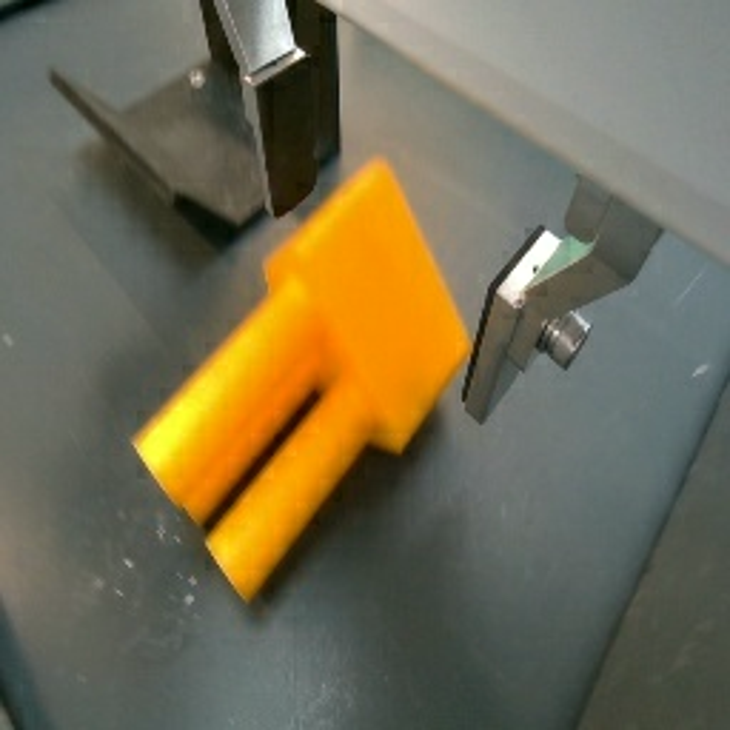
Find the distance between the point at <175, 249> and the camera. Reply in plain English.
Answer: The camera is 228 mm from the point at <175, 249>.
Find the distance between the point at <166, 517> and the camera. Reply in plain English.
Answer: The camera is 164 mm from the point at <166, 517>.
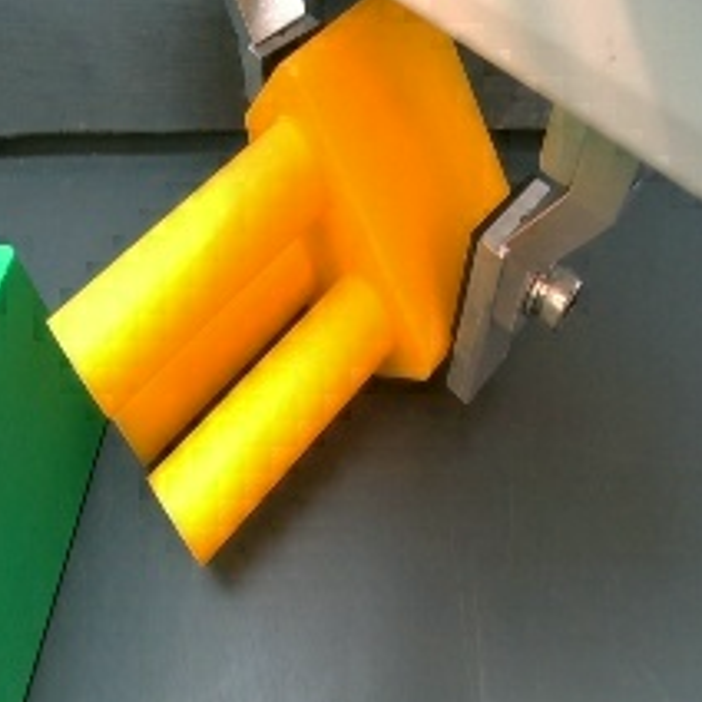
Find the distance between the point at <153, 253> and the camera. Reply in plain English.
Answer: The camera is 103 mm from the point at <153, 253>.
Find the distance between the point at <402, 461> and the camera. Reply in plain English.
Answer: The camera is 139 mm from the point at <402, 461>.
